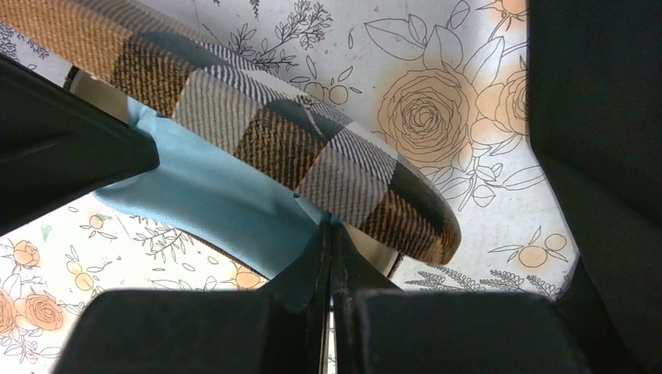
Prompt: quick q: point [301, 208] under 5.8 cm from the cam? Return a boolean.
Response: False

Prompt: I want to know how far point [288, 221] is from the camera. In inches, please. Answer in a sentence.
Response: Measured from the camera, point [288, 221] is 5.6 in away.

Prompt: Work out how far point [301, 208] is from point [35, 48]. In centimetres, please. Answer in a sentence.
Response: The distance separating point [301, 208] and point [35, 48] is roughly 15.2 cm.

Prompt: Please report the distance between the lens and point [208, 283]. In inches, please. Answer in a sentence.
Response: The camera is separated from point [208, 283] by 7.1 in.

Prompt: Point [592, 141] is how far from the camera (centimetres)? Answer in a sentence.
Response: Point [592, 141] lies at roughly 12.7 cm from the camera.

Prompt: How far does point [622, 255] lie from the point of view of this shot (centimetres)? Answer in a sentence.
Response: Point [622, 255] appears at a camera distance of 12.7 cm.

